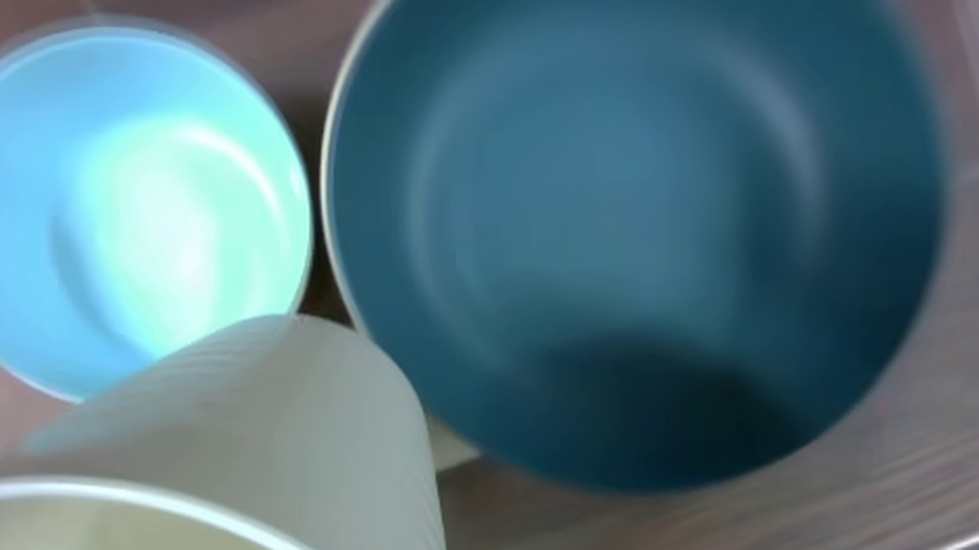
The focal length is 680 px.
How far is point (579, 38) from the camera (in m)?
0.26
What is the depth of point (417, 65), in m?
0.23
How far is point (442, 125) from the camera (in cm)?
25.2
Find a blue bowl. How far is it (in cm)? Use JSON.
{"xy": [633, 175], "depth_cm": 26.7}
